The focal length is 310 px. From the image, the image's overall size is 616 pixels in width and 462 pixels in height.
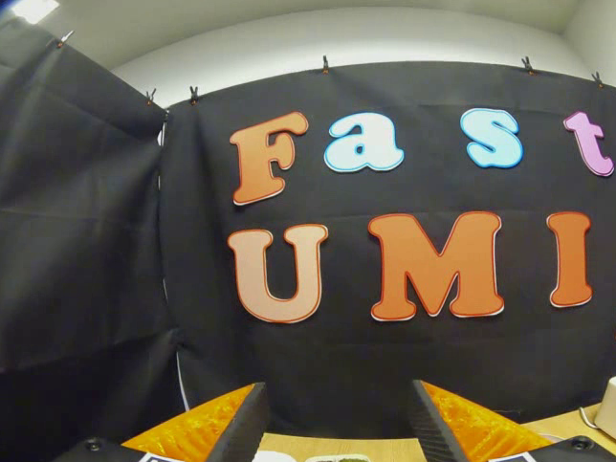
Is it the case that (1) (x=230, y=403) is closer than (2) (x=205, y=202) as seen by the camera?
Yes

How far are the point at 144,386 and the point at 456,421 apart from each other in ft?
3.400

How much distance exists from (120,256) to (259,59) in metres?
1.047

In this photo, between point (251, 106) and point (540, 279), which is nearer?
point (540, 279)

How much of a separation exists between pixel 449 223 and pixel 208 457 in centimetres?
80.0

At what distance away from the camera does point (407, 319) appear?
29.12 inches

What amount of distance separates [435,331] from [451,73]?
3.090 feet

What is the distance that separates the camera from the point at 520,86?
0.714 m

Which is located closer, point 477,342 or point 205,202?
point 477,342

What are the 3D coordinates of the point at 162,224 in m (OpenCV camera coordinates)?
(-0.543, -0.040, 1.048)

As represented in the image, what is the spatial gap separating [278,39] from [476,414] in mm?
1513

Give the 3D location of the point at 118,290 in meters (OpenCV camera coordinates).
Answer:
(-0.590, 0.185, 0.794)

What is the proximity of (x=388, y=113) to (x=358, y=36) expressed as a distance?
21.11 inches

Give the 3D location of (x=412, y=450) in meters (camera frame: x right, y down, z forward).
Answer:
(0.257, 0.636, 0.559)

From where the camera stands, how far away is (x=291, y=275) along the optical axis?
0.886m

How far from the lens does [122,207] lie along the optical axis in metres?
0.880

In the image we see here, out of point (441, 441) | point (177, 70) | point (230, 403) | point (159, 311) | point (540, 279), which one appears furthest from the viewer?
point (177, 70)

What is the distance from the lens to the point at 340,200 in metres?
0.878

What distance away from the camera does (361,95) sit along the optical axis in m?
0.938

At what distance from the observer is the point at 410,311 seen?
741mm

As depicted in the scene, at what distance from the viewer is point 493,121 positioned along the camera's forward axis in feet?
2.419

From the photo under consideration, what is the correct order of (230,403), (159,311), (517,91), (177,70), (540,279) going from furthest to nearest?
(177,70)
(159,311)
(517,91)
(540,279)
(230,403)

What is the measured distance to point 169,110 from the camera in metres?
1.142
